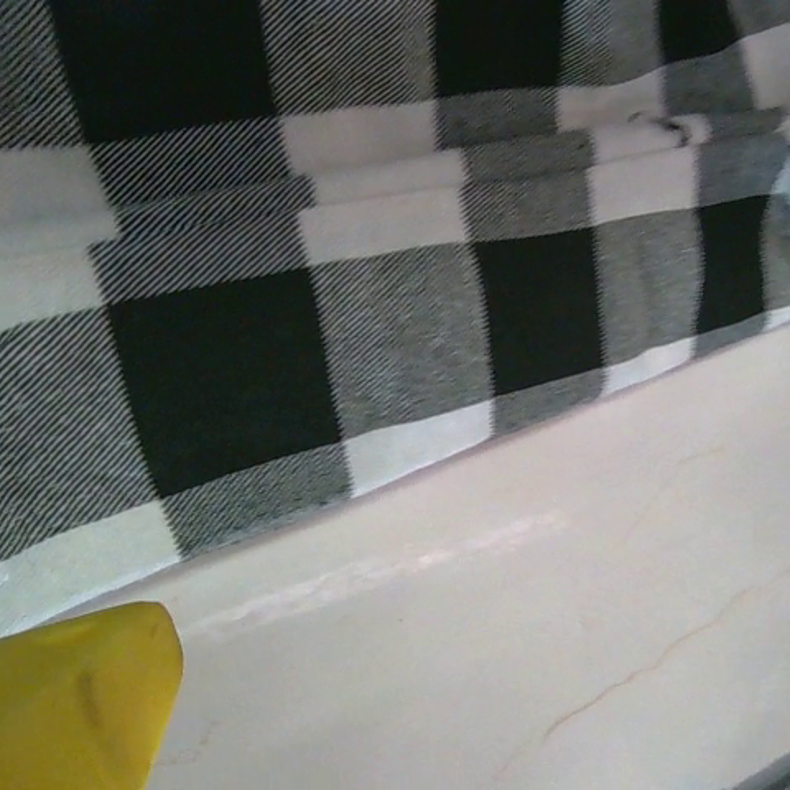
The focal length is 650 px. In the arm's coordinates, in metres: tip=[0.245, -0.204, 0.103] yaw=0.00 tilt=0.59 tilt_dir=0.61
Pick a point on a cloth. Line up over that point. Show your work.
Cloth: pixel (297, 250)
Going straight down, the gripper lands at: (340, 495)
Error right in the picture: about -0.013 m
Error up in the picture: about 0.060 m
Picture right, in the arm's axes = (cos(yaw), sin(yaw)) = (cos(0.00), sin(0.00)) = (1.000, 0.000)
Picture up, in the arm's axes = (-sin(yaw), cos(yaw)) = (0.000, 1.000)
Move = error right * picture right + error up * picture up = -0.013 * (1.000, 0.000) + 0.060 * (0.000, 1.000) = (-0.013, 0.060) m
Goal = tip + move = (0.245, -0.204) + (-0.013, 0.060) = (0.232, -0.144) m
Distance to move = sqrt((-0.013)^2 + 0.060^2) = 0.061 m
Lined up to begin with (within 0.02 m)? 0.061 >= 0.02, so no
